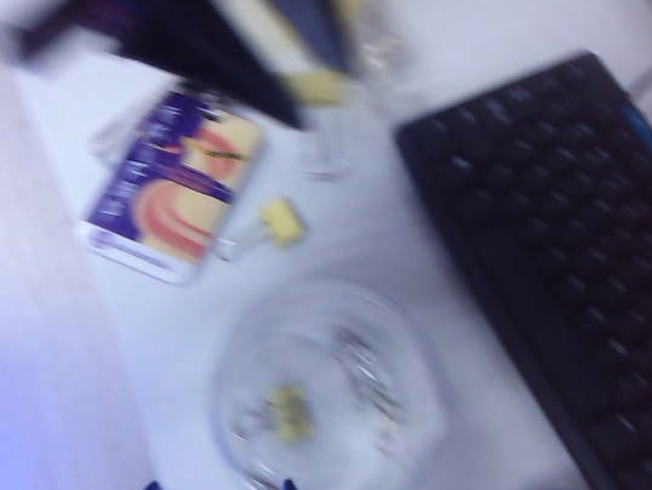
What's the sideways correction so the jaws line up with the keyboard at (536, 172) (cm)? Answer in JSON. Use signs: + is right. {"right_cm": 15.3}
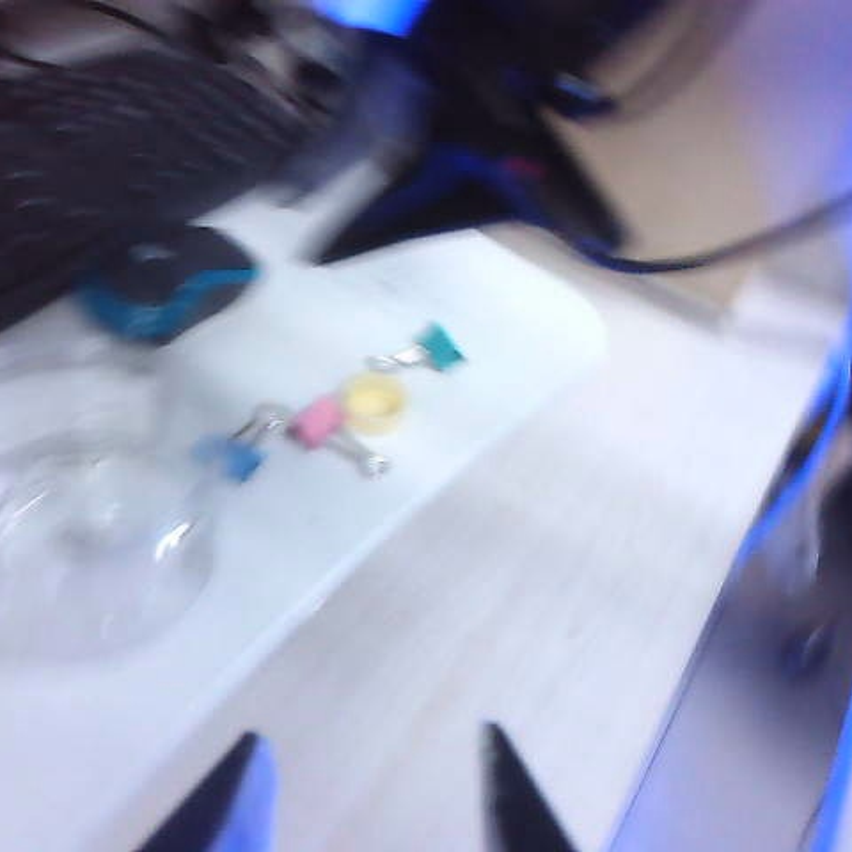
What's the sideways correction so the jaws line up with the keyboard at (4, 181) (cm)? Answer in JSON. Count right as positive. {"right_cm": -22.4}
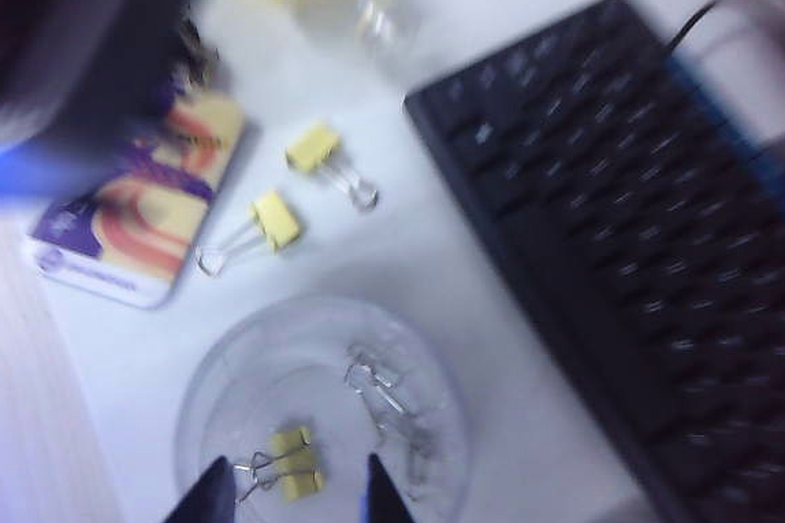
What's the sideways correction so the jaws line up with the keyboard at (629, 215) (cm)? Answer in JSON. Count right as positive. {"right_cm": 13.1}
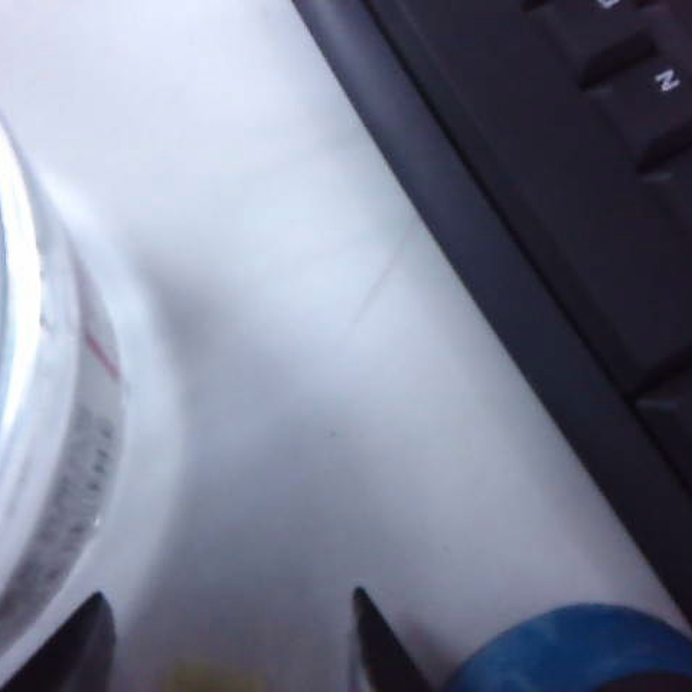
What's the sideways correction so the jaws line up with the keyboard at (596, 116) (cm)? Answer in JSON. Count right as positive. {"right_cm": 6.1}
